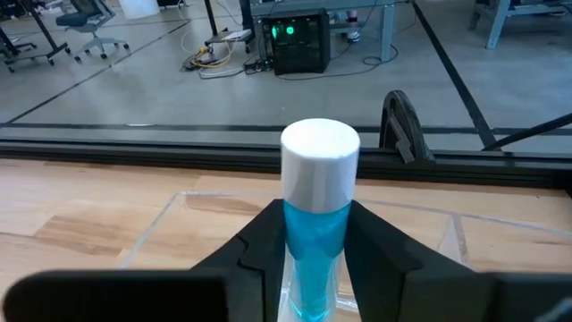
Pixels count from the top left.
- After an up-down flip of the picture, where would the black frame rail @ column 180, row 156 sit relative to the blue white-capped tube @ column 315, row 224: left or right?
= left
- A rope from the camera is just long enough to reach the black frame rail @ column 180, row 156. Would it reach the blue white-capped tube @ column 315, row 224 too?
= yes
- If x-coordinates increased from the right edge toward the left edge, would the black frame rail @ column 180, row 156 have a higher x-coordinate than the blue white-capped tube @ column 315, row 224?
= yes
